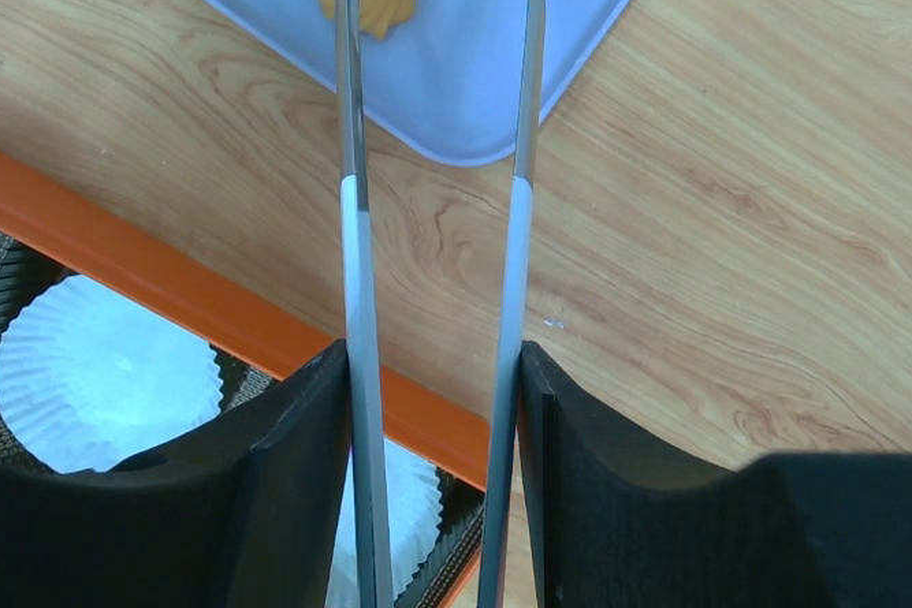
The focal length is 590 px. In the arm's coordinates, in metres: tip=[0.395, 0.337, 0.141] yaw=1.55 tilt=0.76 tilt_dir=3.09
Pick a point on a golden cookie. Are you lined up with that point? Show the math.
Golden cookie: at (390, 10)
Going straight down, the gripper lands at: (438, 292)
Error right in the image ≈ -0.018 m
Error up in the image ≈ 0.116 m
Image right, in the arm's axes = (cos(yaw), sin(yaw)) = (cos(1.55), sin(1.55)) = (0.021, 1.000)
Image up, in the arm's axes = (-sin(yaw), cos(yaw)) = (-1.000, 0.021)
Move = error right × image right + error up × image up = -0.018 × (0.021, 1.000) + 0.116 × (-1.000, 0.021) = (-0.116, -0.016) m
New position = tip + move = (0.395, 0.337) + (-0.116, -0.016) = (0.279, 0.321) m
Distance to move = √((-0.116)² + (-0.016)²) = 0.117 m
Lined up (within 0.02 m)? 0.117 ≥ 0.02, so no
